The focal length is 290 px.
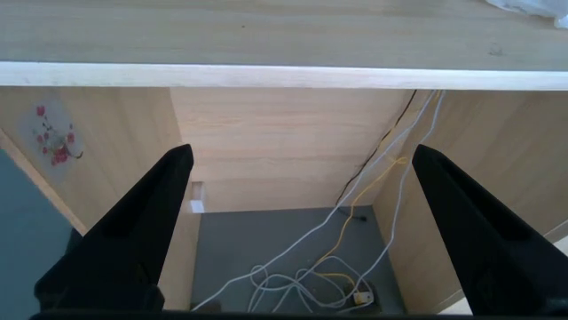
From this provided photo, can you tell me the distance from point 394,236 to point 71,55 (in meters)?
1.10

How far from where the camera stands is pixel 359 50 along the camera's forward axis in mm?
237

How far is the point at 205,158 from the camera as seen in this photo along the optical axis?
96.1 centimetres

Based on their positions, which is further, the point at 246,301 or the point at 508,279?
the point at 246,301

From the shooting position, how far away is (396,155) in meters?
1.02

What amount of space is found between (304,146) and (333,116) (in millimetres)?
144

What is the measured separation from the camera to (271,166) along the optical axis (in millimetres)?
1030

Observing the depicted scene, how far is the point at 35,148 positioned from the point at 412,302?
3.636 feet

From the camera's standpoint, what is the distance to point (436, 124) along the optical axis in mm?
840

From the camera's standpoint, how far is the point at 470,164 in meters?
0.73

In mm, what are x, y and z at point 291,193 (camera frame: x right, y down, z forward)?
(33, 103, 1155)

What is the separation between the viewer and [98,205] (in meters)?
0.43

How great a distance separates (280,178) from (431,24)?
0.84m

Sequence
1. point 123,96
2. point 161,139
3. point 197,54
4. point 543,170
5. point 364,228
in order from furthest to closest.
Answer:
1. point 364,228
2. point 161,139
3. point 543,170
4. point 123,96
5. point 197,54

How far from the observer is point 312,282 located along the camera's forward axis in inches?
41.81

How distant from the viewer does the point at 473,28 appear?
27.7 cm

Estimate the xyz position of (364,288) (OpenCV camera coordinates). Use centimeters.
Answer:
(29.5, 44.0, 106.2)

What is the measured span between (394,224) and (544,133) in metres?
0.61

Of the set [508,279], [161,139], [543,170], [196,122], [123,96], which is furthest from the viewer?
[196,122]

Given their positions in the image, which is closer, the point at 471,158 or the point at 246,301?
the point at 471,158

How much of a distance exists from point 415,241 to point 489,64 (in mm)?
842

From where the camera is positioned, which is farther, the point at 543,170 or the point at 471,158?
the point at 471,158

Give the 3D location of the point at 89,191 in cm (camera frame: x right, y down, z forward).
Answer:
(-27.0, 3.3, 40.3)
